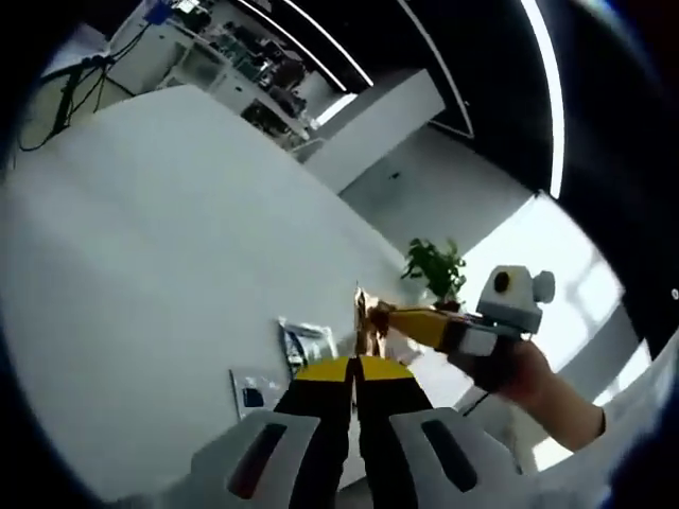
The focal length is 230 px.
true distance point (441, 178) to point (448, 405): 3.02 metres
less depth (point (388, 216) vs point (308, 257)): point (308, 257)
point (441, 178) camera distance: 2.91 metres
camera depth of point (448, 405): 0.57 metres
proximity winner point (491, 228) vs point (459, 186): point (491, 228)
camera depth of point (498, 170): 2.41 metres
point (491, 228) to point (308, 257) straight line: 2.57 metres
